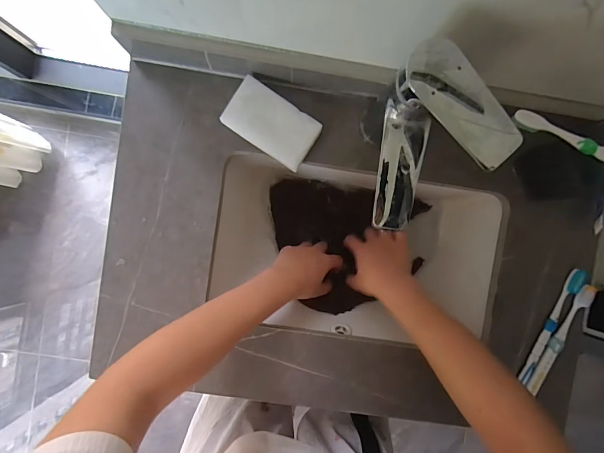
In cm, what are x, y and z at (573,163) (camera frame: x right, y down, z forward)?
(32.3, -7.4, 42.3)

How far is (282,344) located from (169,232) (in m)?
0.19

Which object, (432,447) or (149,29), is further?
(432,447)

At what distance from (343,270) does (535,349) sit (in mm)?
263

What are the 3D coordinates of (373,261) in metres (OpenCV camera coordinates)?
(0.096, 0.048, 0.472)

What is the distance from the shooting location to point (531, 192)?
43.5cm

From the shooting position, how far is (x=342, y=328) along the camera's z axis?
0.48m

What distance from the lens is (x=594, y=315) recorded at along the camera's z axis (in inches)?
16.84

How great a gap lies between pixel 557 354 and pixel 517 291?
0.294 ft

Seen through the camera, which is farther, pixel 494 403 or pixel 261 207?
pixel 261 207

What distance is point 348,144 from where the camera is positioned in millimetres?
445

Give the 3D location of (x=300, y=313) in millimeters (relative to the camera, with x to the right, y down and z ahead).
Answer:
(-2, 119, 483)

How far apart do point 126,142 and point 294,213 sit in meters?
0.23

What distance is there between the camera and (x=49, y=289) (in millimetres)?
1260

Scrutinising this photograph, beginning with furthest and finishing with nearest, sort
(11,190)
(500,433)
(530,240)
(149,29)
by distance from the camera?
1. (11,190)
2. (530,240)
3. (149,29)
4. (500,433)

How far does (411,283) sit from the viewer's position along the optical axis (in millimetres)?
426

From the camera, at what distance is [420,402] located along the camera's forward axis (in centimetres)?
43.2

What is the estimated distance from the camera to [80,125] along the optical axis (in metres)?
1.25

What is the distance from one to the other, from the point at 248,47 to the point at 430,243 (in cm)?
36.3

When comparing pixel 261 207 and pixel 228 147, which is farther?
pixel 261 207

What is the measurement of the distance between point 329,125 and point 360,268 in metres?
0.19

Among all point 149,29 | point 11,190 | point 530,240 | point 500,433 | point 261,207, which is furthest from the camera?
point 11,190

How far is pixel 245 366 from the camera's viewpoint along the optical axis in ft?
1.40
